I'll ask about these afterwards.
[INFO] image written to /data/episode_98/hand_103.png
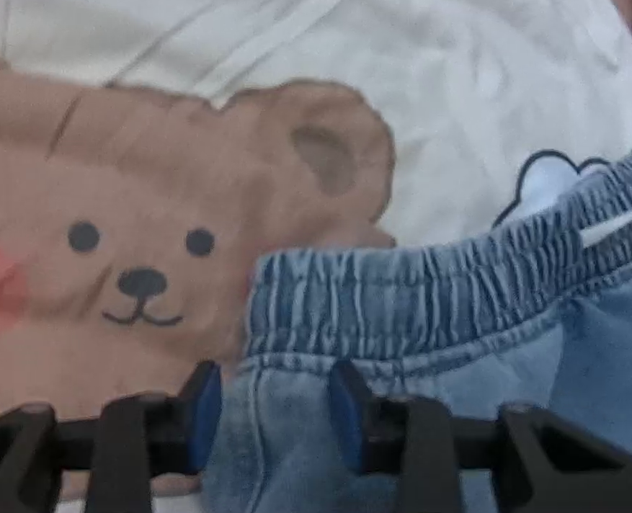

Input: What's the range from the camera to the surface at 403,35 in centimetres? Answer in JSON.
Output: {"answer_cm": 23.7}
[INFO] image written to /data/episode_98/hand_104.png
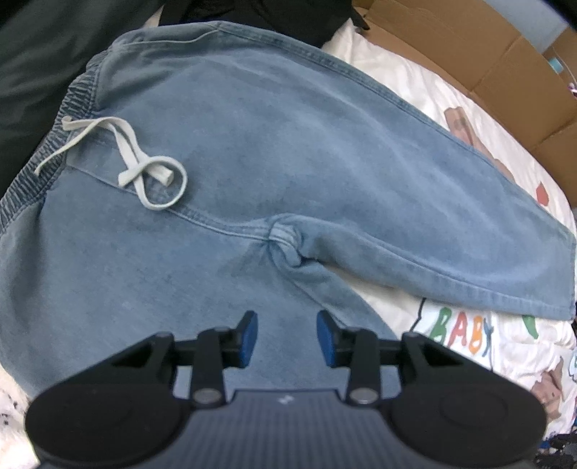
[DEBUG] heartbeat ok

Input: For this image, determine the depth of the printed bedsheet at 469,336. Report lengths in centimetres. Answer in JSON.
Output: {"answer_cm": 23.8}
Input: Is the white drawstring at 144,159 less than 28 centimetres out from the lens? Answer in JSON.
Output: {"answer": true}
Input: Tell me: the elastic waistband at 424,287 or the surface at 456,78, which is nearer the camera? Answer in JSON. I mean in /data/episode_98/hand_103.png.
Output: {"answer": "elastic waistband at 424,287"}
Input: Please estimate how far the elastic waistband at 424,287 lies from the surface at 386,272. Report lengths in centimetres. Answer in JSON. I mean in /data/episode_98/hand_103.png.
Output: {"answer_cm": 1.4}
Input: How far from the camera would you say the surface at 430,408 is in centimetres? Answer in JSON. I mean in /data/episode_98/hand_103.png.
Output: {"answer_cm": 10.9}
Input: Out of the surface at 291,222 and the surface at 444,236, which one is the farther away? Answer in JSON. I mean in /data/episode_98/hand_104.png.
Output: {"answer": "surface at 444,236"}
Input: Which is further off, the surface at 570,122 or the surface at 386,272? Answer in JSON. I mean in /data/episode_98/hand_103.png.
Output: {"answer": "surface at 570,122"}
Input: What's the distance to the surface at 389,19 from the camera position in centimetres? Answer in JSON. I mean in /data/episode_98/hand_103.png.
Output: {"answer_cm": 23.5}
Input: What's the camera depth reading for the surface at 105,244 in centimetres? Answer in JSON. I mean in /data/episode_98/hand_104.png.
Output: {"answer_cm": 19.6}
